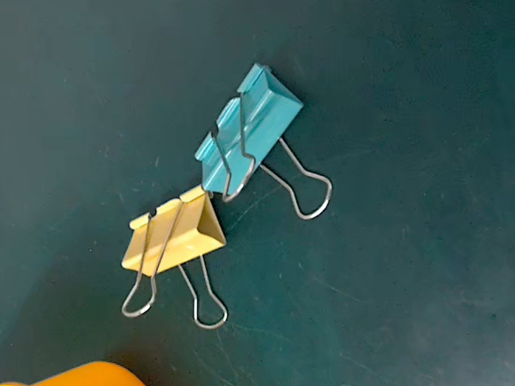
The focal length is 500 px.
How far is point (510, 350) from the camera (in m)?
0.174
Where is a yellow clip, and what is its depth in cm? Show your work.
Position in the image: (195, 238)
Opposite edges: (156, 212), (180, 264)
Size in pixels = √((180 − 156)² + (264 − 212)²) = 57 px
Physical size ≈ 2.7 cm
Distance = focal length × physical size / size in pixels = 500 × 2.7 / 57 = 23.7 cm
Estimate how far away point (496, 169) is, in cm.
17.5
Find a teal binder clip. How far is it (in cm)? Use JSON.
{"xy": [259, 112], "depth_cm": 21.3}
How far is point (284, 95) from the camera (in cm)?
21.1
